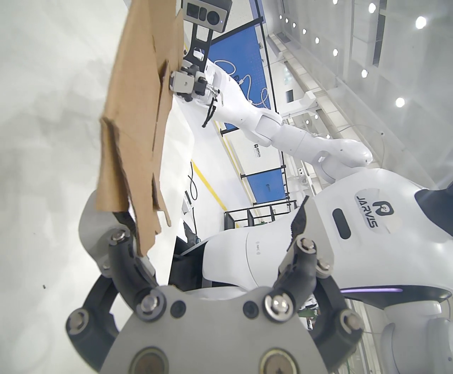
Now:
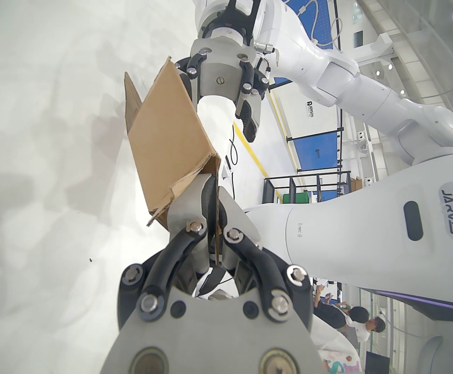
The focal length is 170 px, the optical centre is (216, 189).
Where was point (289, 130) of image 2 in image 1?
[242, 169]
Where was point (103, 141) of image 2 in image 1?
[67, 164]
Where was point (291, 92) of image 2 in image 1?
[240, 137]
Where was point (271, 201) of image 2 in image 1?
hidden
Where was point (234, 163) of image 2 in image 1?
[194, 198]
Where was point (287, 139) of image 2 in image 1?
[241, 176]
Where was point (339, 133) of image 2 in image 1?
[283, 170]
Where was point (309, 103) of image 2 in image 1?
[256, 146]
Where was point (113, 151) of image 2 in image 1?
[76, 174]
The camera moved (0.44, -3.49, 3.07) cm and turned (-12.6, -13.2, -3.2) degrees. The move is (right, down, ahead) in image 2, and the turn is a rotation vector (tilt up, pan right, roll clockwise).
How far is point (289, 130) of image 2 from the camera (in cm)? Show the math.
Same point in image 1: (242, 169)
Lens distortion: small
Corrected for the turn = (242, 169) rotated by (12.6, 13.2, 3.2) degrees = (289, 129)
Disparity in y = 129 - 130 = -1 px, too small to triangulate
Depth: about 371.8 cm
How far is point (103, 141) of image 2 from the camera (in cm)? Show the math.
Same point in image 1: (67, 164)
Lens distortion: too large to triangulate
Depth: about 23.1 cm
